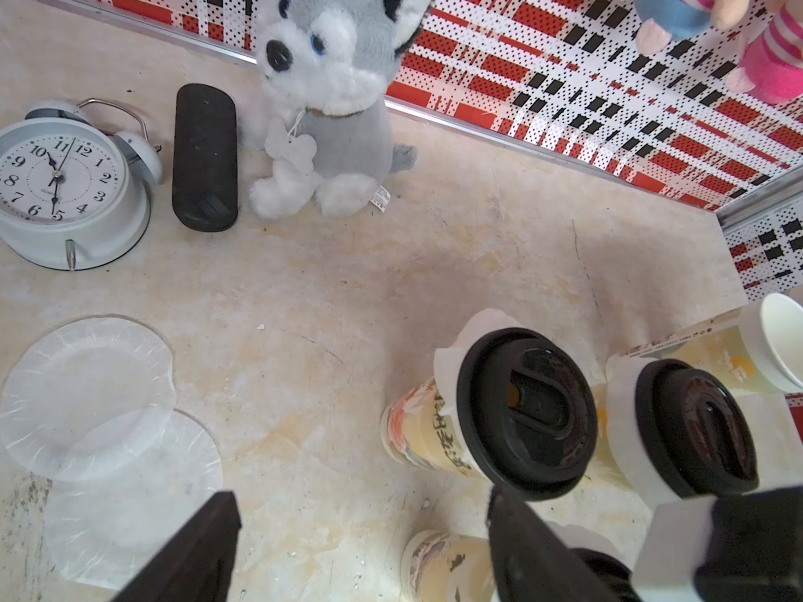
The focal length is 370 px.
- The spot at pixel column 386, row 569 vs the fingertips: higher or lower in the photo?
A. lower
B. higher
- A
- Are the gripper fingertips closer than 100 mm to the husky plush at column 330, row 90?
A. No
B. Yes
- A
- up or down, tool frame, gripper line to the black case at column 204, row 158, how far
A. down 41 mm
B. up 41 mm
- B
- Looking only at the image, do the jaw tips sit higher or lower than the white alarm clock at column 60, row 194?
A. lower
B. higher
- A
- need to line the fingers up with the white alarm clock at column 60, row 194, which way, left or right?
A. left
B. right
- A
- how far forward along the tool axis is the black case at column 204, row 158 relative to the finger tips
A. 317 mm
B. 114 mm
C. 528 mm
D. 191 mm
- A
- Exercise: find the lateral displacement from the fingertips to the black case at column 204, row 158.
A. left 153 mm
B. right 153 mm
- A
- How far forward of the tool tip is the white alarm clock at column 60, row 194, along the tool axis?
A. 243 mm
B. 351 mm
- A
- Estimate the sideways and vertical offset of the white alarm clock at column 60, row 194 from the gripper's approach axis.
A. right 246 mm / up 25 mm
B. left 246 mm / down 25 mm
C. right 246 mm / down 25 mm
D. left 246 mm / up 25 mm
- D
